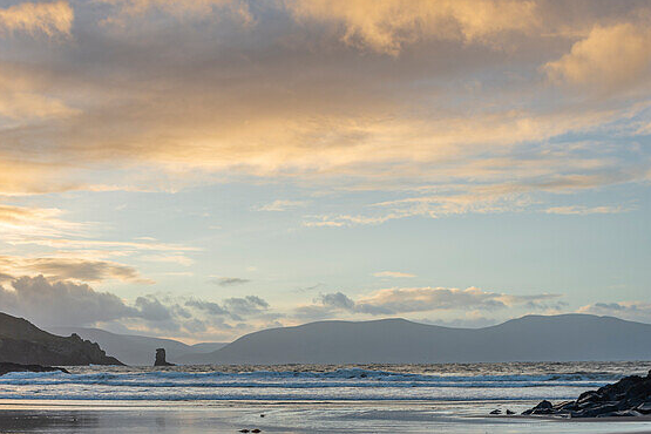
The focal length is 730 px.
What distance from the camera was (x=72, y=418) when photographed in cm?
1687

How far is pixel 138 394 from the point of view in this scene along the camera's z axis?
28.1 metres

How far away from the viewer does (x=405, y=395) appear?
26.0 m

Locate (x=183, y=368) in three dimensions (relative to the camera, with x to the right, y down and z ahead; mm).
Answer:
(-13487, 14539, 67843)

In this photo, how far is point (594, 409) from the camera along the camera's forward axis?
1853cm

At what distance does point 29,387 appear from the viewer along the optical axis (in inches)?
1374

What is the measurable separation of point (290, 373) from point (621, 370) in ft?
88.9

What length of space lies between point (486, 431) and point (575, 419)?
4.82 metres

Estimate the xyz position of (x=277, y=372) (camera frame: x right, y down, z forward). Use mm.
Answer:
(-3996, 12964, 59141)

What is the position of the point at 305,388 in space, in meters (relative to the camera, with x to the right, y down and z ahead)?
(-0.98, 8.43, 34.76)

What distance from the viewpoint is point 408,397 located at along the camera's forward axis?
25362mm

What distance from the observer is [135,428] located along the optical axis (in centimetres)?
1377

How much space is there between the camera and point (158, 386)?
124 ft

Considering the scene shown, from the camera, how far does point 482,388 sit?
31136mm
